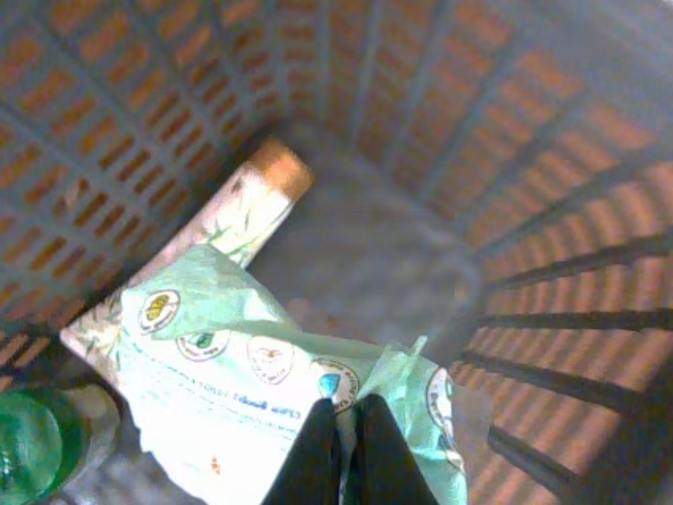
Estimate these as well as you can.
What's the camera depth reading for the spot at pixel (662, 32) in centimeters? Digits only. -> 16.4
Estimate the camera's range to the spot at pixel (548, 38). In centimeters, please. Digits only. -> 19.1
Length of the straight line joining the spot at pixel (111, 189) and the spot at pixel (540, 263) in centimeters? Digits only. -> 25.9
What's the as-the-crow-flies distance from the spot at pixel (59, 7) to the spot at pixel (11, 387) in centimeters? Digits only. -> 28.5
If you stretched a string from the spot at pixel (235, 138) straight to the spot at pixel (662, 32), how long would it be in centimeters? Digits only. -> 27.4
Check which of the spot at pixel (235, 138) and the spot at pixel (540, 263) is farther from the camera. -> spot at pixel (235, 138)
Does the camera see the spot at pixel (111, 189) at a greater distance than the spot at pixel (11, 387)? (Y/N) -> N.
What's the distance to the spot at pixel (59, 7) from the camera position in centimeters? Digits only. -> 19.8
